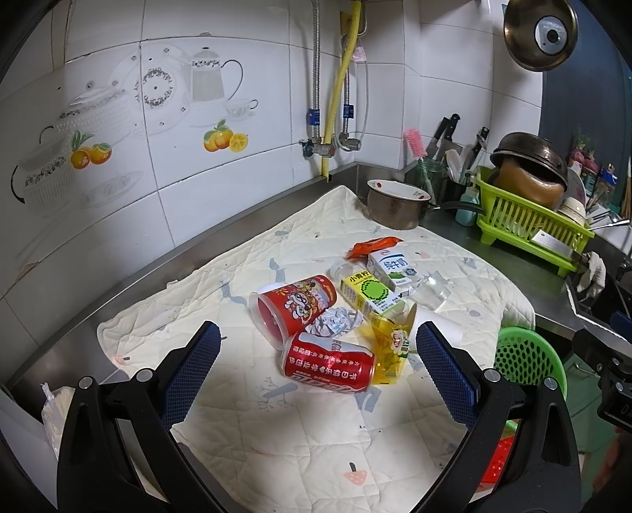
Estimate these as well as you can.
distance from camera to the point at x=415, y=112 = 708 millimeters
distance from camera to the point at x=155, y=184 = 302 millimeters
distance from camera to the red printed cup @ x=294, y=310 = 318 millimeters
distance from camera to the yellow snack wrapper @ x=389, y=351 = 280 millimeters
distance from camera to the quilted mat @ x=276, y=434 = 237 millimeters
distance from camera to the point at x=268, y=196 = 528 millimeters
